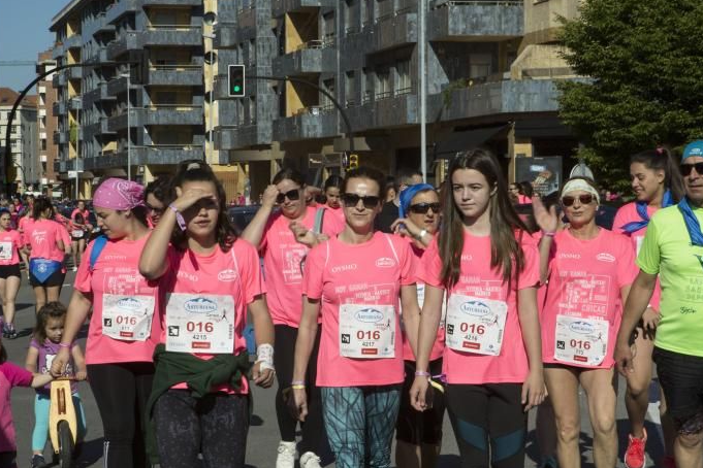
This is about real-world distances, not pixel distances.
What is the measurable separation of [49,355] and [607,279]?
158 inches

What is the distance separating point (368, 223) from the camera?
662 centimetres

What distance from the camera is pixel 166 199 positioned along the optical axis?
7.32 metres

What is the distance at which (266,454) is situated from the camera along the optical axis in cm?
1021

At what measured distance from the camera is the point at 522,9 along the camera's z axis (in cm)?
4614

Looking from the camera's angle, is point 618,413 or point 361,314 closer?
point 361,314

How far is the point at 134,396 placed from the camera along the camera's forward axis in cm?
745

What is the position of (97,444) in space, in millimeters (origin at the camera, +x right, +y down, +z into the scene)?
(-1980, 1647, 10755)

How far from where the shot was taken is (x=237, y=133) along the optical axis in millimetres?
73415

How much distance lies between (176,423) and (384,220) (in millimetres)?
12343

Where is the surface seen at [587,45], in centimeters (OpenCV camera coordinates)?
(604, -482, 3574)

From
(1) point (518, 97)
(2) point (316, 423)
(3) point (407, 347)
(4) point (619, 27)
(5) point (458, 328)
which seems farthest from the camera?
(1) point (518, 97)

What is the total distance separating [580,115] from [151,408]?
30690 millimetres

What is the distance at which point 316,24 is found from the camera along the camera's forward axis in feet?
210

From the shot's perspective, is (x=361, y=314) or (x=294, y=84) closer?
(x=361, y=314)

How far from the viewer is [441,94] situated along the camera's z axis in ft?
155

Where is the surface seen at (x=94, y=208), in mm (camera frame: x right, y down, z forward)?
(-1419, -140, 7617)

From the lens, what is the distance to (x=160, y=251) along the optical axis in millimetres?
5808

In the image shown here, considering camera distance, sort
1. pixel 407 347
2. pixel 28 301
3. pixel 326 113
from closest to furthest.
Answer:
pixel 407 347 → pixel 28 301 → pixel 326 113

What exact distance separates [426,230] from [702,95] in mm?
25833

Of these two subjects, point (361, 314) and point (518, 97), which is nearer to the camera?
point (361, 314)

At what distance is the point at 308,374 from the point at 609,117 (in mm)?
26588

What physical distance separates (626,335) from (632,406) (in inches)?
70.2
